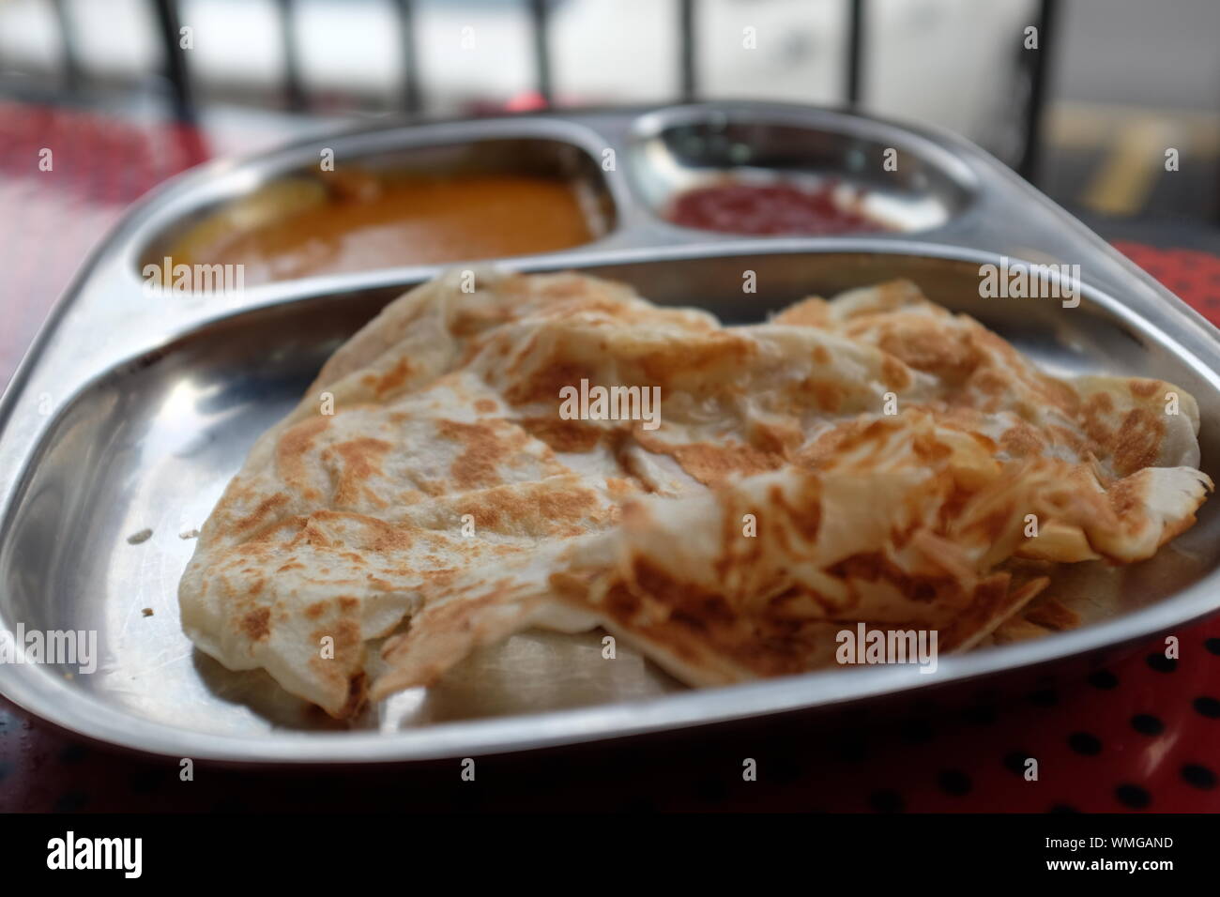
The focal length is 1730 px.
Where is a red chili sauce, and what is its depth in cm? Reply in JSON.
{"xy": [768, 209], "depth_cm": 45.6}
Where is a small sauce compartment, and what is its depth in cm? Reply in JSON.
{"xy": [401, 211], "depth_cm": 47.3}
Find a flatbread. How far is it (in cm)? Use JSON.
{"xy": [670, 499], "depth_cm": 30.5}
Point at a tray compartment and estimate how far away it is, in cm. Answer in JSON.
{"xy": [798, 162], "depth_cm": 48.0}
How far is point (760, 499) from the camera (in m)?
0.286
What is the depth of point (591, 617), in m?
0.287
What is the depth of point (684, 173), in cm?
48.0
